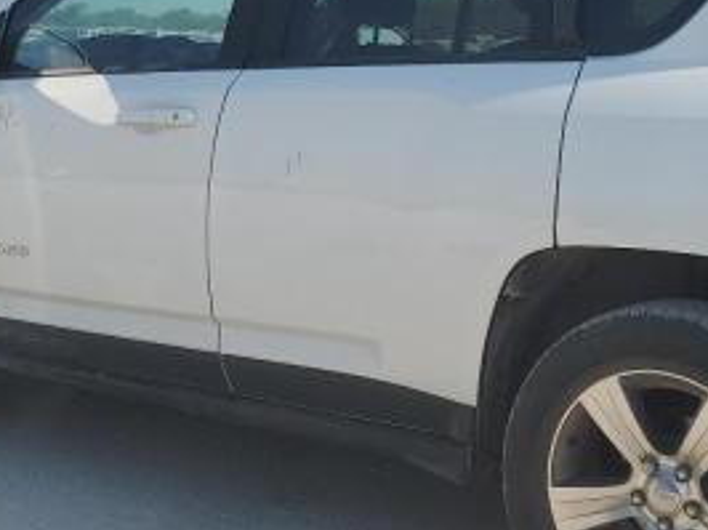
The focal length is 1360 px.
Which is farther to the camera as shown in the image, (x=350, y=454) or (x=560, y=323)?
(x=350, y=454)

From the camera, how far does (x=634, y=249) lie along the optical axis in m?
2.97

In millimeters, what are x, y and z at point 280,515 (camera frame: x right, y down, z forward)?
(-212, 741, 4127)

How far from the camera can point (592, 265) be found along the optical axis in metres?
3.15

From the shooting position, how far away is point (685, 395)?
3027 millimetres

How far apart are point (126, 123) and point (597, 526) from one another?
1780mm

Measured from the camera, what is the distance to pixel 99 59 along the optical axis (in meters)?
4.23

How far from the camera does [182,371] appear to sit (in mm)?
3924

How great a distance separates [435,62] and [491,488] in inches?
64.0

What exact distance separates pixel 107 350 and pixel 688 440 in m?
1.87

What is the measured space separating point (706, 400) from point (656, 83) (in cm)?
71

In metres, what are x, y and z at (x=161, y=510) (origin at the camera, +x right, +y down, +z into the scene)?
(-0.57, 0.73, 4.19)

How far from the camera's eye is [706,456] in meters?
2.94

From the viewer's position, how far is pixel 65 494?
435 cm

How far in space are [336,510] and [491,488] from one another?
0.56m

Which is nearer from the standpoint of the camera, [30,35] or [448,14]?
[448,14]

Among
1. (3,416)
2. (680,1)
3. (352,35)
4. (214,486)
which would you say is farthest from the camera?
(3,416)

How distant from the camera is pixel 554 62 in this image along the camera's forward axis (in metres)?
3.17

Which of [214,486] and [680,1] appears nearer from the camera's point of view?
[680,1]

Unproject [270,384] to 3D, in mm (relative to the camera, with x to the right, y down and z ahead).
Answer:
(-221, 320, 3715)

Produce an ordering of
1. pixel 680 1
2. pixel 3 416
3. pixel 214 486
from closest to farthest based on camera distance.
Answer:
pixel 680 1, pixel 214 486, pixel 3 416

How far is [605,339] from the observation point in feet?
9.92

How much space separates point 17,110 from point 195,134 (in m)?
0.81
